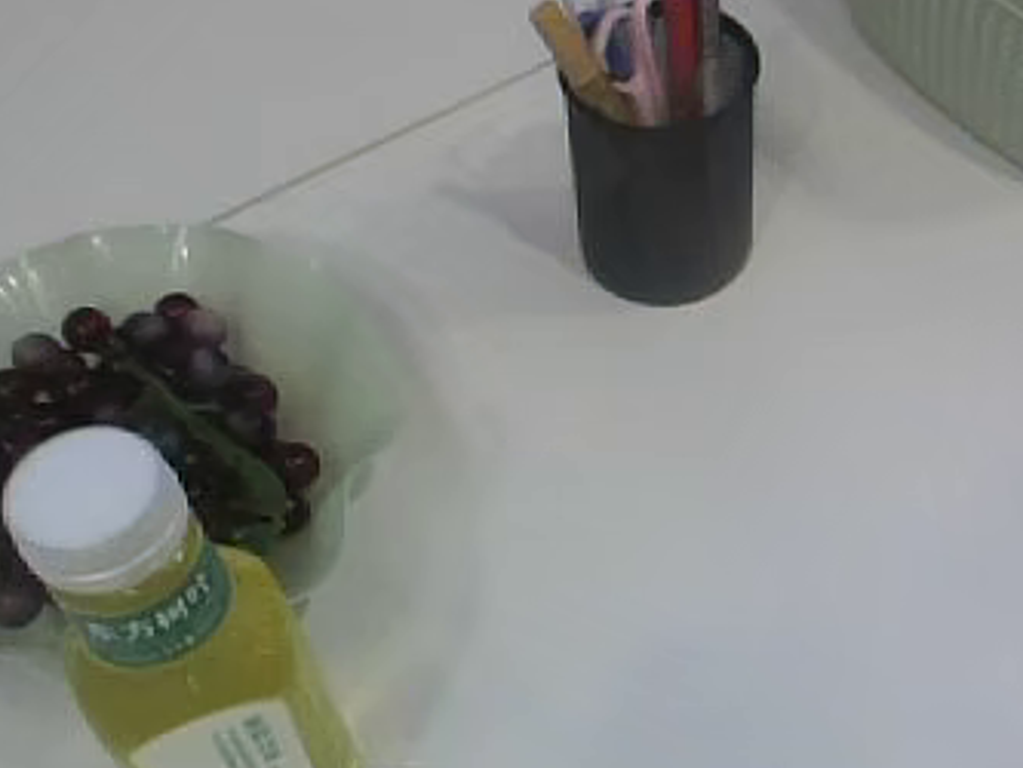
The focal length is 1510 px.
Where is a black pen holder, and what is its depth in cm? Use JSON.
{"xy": [658, 192], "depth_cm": 62.3}
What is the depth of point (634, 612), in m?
0.59
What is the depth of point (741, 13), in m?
0.80
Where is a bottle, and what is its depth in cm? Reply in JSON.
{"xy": [188, 658], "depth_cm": 41.5}
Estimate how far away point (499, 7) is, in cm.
80.4
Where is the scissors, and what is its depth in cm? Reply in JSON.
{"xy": [625, 29], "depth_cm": 62.0}
